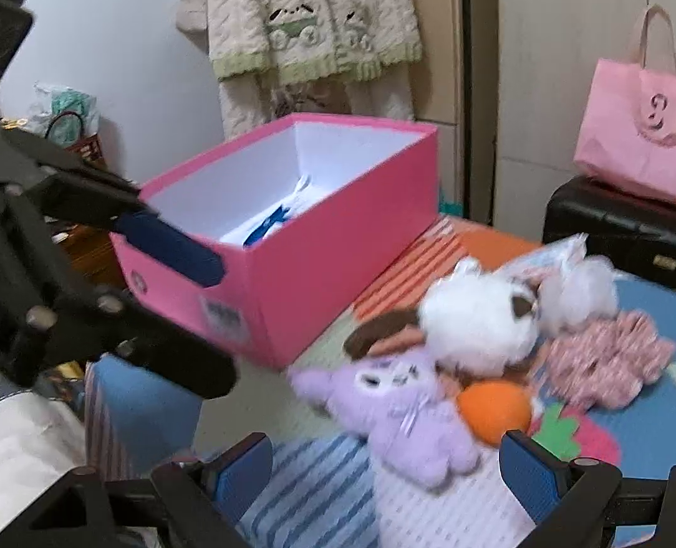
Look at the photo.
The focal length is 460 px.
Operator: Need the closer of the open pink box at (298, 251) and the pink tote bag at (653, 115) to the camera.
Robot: Closer: the open pink box
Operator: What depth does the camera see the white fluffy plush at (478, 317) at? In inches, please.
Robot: Roughly 12 in from the viewpoint.
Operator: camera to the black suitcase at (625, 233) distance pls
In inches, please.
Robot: That's 31 in.
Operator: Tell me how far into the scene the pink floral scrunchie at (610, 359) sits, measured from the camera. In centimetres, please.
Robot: 28 cm or so.
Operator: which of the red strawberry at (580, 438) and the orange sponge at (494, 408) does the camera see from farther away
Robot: The farther one is the orange sponge.
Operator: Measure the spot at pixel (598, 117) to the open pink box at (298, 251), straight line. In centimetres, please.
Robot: Best guess: 81 cm.
